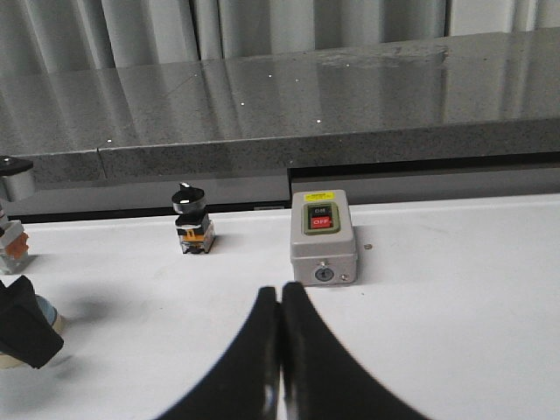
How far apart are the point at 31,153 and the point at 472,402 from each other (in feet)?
1.736

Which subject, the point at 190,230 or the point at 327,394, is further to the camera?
the point at 190,230

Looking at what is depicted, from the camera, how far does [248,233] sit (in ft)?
1.617

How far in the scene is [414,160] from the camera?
1.570 ft

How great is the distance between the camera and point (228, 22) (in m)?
1.033

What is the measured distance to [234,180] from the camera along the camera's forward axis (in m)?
0.525

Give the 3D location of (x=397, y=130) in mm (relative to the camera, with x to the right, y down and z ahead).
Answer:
(124, -76, 464)

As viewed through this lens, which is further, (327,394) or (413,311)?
(413,311)

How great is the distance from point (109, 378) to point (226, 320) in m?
0.097

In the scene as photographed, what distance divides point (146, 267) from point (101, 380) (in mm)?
144

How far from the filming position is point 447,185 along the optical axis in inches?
19.66

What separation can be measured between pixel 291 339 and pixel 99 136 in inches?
21.53

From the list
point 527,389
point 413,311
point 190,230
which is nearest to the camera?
point 527,389

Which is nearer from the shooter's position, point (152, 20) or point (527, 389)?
point (527, 389)

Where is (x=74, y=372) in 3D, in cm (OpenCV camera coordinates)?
(-16.2, 13.3, 33.5)

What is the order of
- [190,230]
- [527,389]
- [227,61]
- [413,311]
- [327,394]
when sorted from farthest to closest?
1. [227,61]
2. [190,230]
3. [413,311]
4. [527,389]
5. [327,394]

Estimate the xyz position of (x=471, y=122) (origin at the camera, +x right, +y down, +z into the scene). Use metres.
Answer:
(0.200, -0.084, 0.460)

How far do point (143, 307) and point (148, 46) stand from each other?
87.4cm

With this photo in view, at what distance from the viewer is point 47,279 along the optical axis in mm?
456

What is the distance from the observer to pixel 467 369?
0.296 metres

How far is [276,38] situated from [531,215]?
804 mm

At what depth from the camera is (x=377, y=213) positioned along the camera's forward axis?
1.629ft

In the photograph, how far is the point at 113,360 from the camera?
0.342 metres
